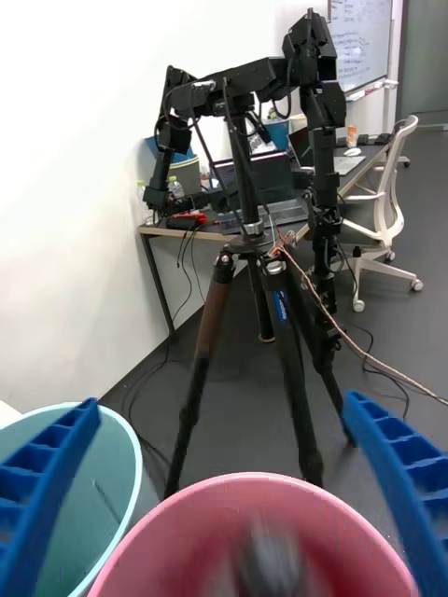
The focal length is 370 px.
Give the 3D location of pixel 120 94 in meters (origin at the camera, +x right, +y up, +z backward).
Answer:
(-0.422, 0.877, -1.534)

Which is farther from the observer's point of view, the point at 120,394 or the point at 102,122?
the point at 120,394

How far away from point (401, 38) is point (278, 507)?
21.668 ft

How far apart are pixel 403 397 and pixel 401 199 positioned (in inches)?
97.72

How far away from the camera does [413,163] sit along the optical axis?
4.24 meters

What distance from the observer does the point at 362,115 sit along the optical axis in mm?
3491

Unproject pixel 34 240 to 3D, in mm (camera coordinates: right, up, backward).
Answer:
(-696, 230, -1357)

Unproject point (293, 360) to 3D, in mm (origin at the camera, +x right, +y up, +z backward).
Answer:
(141, -114, -707)

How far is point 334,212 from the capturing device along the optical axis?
1.956ft

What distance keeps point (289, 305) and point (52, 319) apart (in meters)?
1.14

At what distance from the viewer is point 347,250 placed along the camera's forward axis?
7.503 ft

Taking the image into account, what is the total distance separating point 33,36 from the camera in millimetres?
1215

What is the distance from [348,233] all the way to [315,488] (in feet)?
6.31

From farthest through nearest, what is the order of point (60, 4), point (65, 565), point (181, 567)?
point (60, 4)
point (65, 565)
point (181, 567)

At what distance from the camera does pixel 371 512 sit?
1173 mm

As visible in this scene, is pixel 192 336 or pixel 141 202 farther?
pixel 192 336

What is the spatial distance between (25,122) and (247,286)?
1.63 metres

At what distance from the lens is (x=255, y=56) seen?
2250 mm

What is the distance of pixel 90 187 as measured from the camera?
1.50 m

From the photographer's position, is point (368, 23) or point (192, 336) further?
point (368, 23)

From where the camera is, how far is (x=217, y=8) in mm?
1896

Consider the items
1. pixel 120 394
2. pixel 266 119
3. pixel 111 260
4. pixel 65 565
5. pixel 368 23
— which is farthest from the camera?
pixel 368 23

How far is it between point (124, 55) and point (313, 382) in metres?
1.64
